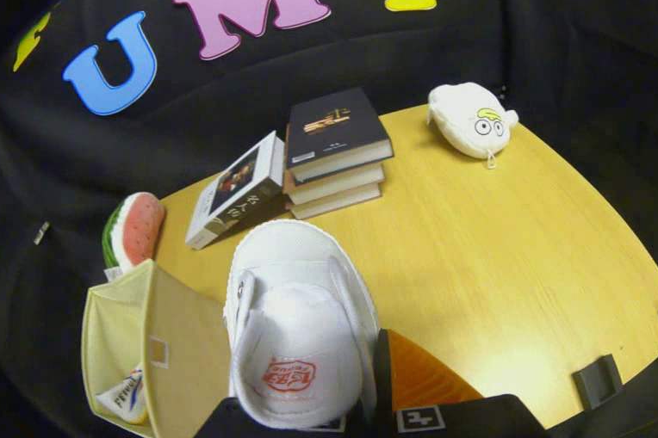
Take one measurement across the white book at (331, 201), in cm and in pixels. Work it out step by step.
Actual size ≈ 16.3 cm
Opposite edges: (293, 213), (379, 188)
Size in the image = √((379 - 293)² + (213 - 188)²) = 90 px
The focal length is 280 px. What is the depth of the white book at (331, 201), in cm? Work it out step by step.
Distance from the camera = focal length × actual size / size in the image = 280 × 16.3 / 90 = 50.7 cm
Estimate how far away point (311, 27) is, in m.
0.547
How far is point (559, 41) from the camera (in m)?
0.538
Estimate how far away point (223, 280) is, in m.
0.456
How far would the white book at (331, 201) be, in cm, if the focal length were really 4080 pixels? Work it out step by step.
Distance from the camera = focal length × actual size / size in the image = 4080 × 16.3 / 90 = 738.9 cm
